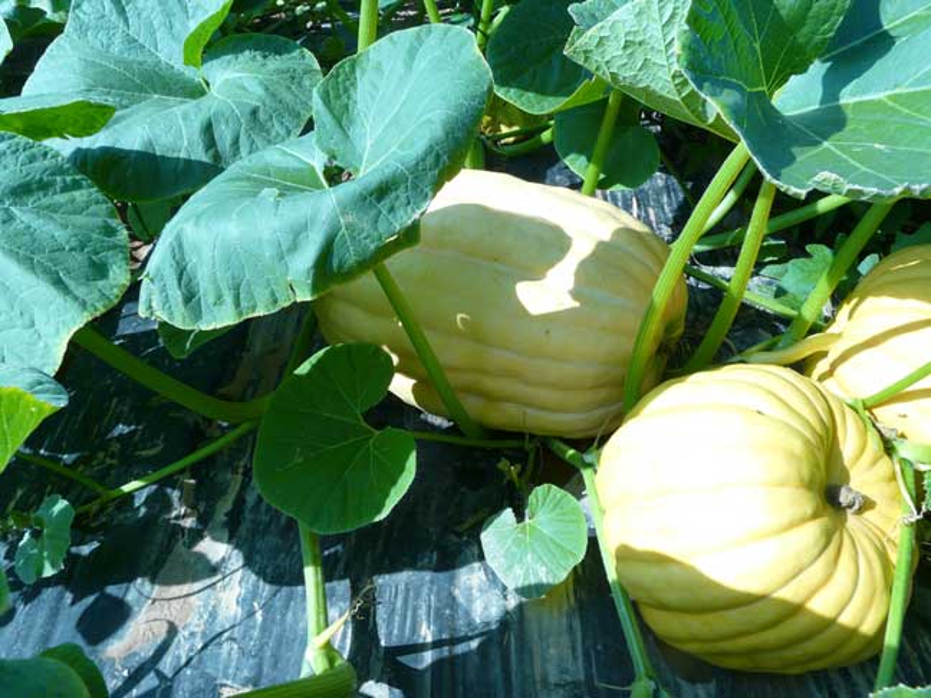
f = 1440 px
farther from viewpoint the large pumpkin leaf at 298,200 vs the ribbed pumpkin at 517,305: ribbed pumpkin
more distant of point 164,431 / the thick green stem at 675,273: point 164,431
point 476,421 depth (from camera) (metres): 1.42
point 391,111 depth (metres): 1.17
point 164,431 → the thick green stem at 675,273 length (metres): 0.56
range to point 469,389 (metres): 1.40
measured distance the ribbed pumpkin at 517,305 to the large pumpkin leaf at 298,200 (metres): 0.29
